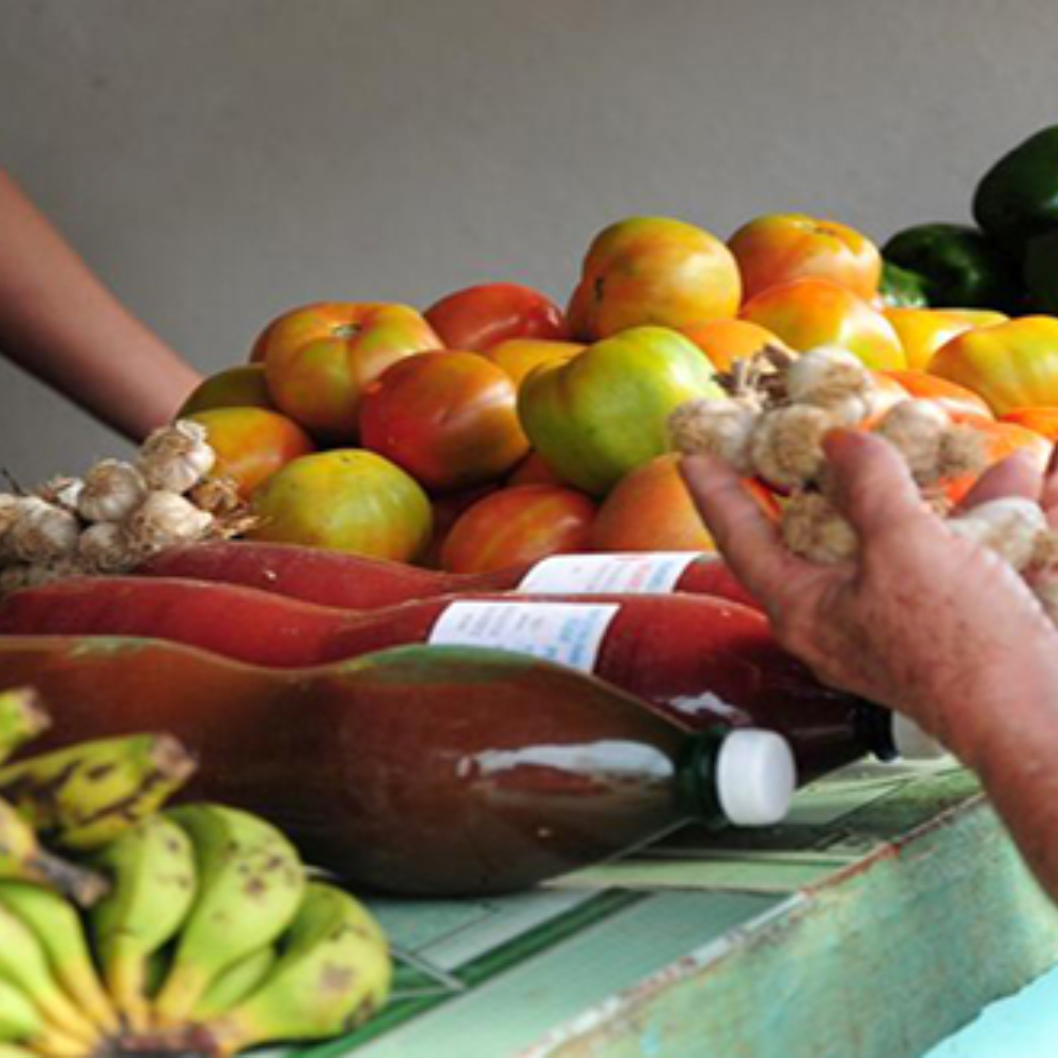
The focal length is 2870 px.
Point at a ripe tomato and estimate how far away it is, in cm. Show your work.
Location: (335, 360)
Opposite edges: (270, 395), (421, 315)
Apparent span = √((421 - 270)² + (395 - 315)²) = 171 px
True span ≈ 8.6 cm
Distance from the camera = focal length · true span / apparent span = 2870 · 8.6 / 171 = 144.3 cm
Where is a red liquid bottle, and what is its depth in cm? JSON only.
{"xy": [309, 742], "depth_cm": 89.6}
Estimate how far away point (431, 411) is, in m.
1.348
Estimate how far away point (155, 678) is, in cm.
92.9
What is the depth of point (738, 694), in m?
0.964
